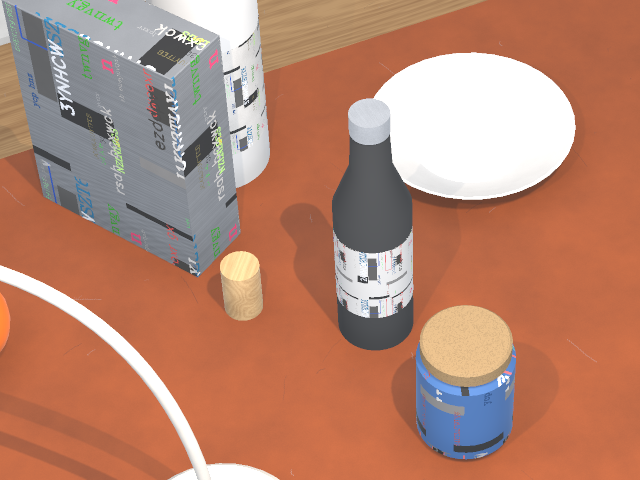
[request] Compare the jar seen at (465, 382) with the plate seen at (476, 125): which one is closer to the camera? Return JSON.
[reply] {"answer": "jar"}
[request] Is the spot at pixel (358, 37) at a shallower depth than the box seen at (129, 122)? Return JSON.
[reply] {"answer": false}
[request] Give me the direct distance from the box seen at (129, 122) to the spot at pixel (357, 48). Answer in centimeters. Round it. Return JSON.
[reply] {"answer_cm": 33}
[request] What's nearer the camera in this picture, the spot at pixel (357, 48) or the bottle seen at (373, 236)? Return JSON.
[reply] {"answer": "bottle seen at (373, 236)"}
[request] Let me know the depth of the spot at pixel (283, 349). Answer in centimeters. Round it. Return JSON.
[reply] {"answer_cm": 154}
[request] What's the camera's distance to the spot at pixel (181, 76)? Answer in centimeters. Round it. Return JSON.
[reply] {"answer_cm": 144}
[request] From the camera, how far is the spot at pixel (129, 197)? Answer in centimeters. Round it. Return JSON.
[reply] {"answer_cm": 158}
